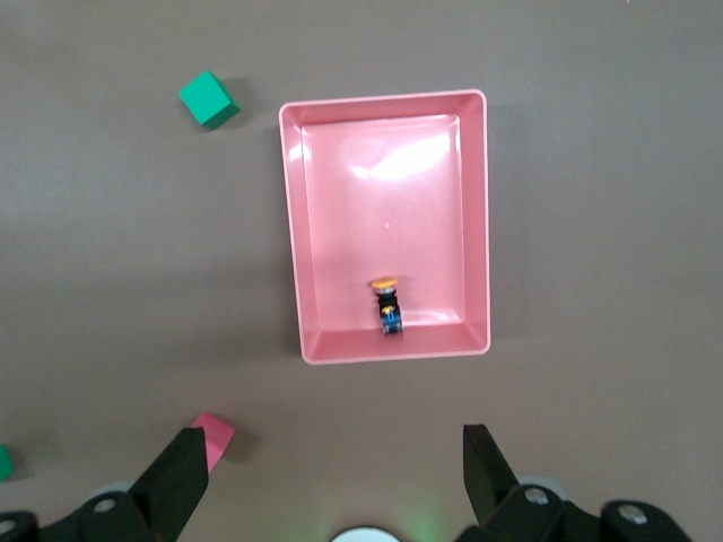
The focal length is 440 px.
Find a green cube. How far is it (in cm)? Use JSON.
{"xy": [209, 97], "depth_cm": 55.2}
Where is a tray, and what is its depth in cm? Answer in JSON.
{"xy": [481, 227], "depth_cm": 54.8}
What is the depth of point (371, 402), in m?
0.68
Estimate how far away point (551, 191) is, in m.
0.61
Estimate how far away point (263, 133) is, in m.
0.60
